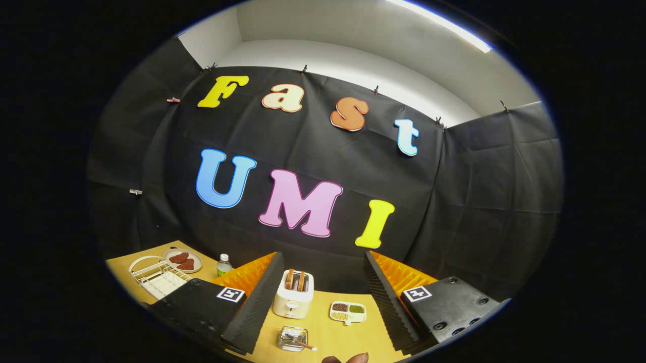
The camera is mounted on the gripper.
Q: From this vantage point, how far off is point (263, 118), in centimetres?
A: about 70 centimetres
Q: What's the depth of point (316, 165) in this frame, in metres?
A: about 0.74 metres
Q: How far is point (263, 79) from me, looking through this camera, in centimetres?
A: about 69 centimetres
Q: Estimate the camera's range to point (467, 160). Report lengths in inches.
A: about 28 inches
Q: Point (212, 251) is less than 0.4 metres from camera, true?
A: no
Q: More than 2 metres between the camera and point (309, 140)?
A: no
